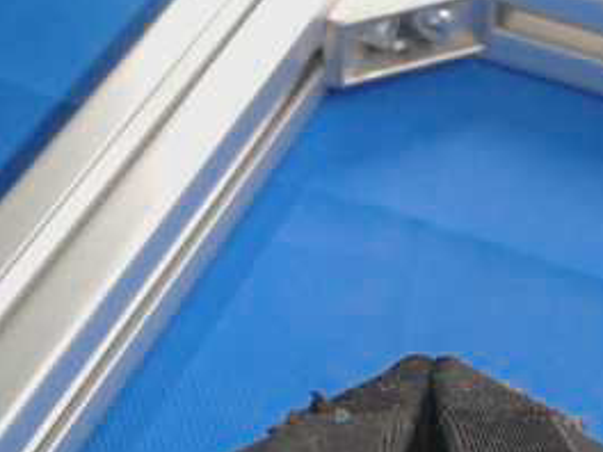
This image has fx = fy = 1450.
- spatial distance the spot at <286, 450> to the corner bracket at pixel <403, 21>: 9.4 inches
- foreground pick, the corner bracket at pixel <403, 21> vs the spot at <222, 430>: the spot at <222, 430>
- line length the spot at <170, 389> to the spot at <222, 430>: 0.5 inches
